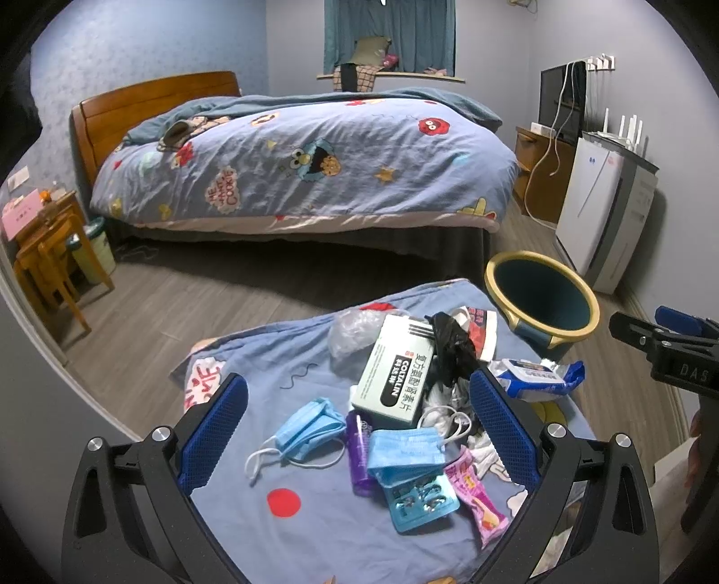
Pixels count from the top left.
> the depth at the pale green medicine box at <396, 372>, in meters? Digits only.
0.305
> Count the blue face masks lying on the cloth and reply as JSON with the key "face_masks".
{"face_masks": 2}
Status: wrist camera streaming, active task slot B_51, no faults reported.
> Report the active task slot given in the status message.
The active task slot is B_51.
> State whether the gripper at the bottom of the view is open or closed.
The gripper is open.
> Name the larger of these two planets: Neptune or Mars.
Neptune
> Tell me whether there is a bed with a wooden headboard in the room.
Yes, there is.
